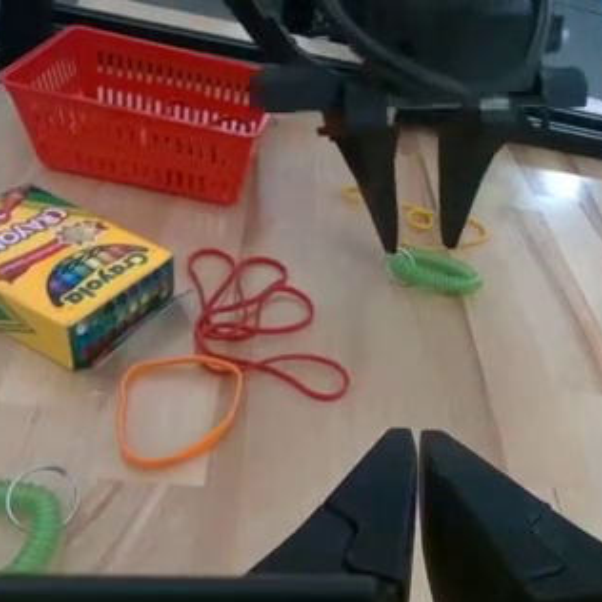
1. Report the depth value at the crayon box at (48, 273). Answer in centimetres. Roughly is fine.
28 centimetres
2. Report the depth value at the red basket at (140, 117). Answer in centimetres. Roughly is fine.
36 centimetres
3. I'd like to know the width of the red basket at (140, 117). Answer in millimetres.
145 millimetres
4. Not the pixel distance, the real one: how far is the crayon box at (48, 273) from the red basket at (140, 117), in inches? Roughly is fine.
5 inches
